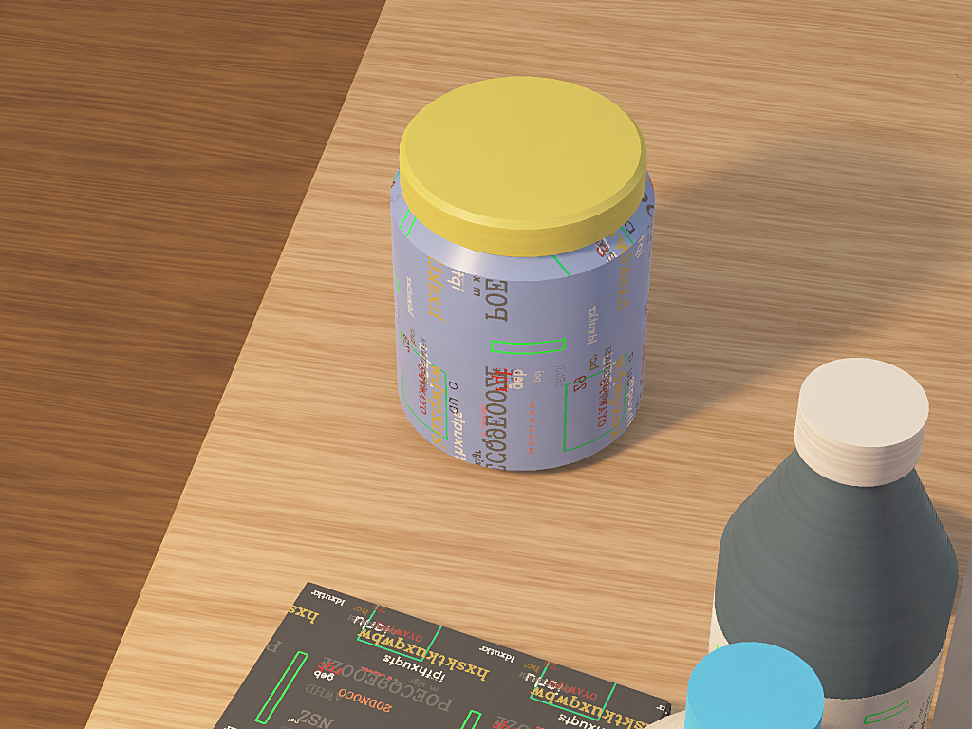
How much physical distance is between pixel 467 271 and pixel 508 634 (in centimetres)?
11.6

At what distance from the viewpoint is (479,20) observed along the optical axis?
3.095 ft

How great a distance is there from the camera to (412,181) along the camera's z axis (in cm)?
68.6

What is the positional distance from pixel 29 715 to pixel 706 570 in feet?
3.375

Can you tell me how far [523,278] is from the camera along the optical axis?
68.0 centimetres

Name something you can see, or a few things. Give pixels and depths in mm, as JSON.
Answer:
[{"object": "bottle", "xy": [846, 551], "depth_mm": 518}]

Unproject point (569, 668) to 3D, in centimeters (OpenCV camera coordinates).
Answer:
(2.5, 9.2, 65.7)

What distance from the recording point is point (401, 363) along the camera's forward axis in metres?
0.745

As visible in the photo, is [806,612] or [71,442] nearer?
[806,612]

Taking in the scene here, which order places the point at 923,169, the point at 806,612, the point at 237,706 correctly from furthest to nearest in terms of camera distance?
the point at 923,169, the point at 237,706, the point at 806,612

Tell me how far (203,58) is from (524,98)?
5.188 ft

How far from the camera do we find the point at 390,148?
877 mm

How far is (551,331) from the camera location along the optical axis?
0.696 m

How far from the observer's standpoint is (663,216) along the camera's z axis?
2.774ft

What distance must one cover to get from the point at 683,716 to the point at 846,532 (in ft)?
0.190

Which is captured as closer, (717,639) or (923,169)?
(717,639)

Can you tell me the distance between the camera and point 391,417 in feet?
2.510

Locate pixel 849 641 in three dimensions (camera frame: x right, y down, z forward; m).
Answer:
(0.087, 0.066, 0.525)
